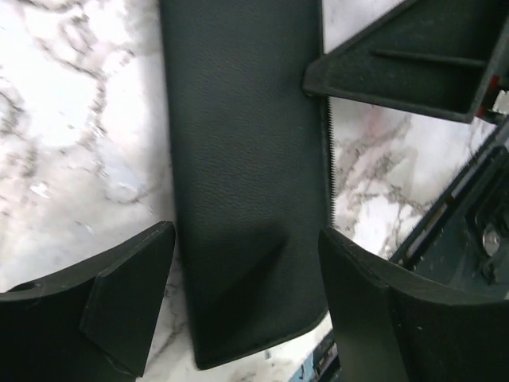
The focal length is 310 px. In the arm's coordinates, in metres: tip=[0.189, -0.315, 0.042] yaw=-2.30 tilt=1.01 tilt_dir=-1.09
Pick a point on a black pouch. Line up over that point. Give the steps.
Black pouch: at (250, 135)
Where the gripper would land: (231, 232)
Gap right in the picture ≈ 0.008 m
Gap up in the picture ≈ 0.050 m
Picture right, in the arm's axes = (cos(yaw), sin(yaw)) = (cos(-2.30), sin(-2.30)) = (-0.666, -0.746)
Picture up, in the arm's axes = (-sin(yaw), cos(yaw)) = (0.746, -0.666)
Move = gap right · picture right + gap up · picture up = 0.008 · (-0.666, -0.746) + 0.050 · (0.746, -0.666) = (0.032, -0.039) m
Goal = tip + move = (0.189, -0.315) + (0.032, -0.039) = (0.221, -0.354) m
Distance to move = √(0.032² + (-0.039)²) = 0.050 m
Lined up before moving (within 0.02 m)? 0.050 ≥ 0.02, so no
